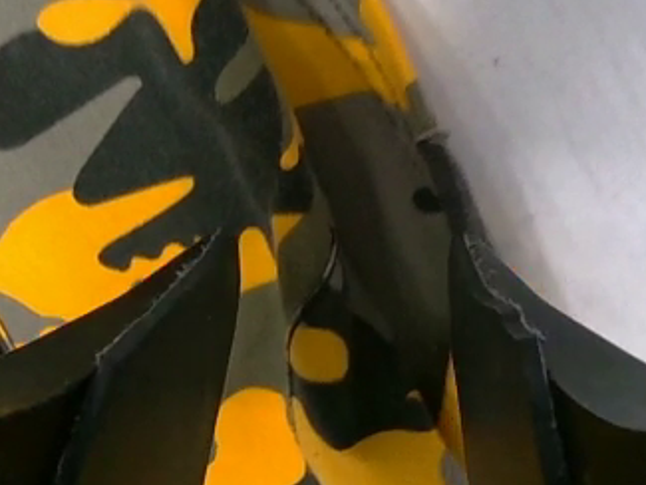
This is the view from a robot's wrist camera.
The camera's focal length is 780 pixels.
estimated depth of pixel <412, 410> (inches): 6.9
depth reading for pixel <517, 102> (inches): 6.4
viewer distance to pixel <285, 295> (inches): 6.4
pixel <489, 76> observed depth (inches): 6.4
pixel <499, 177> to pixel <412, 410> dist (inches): 2.2
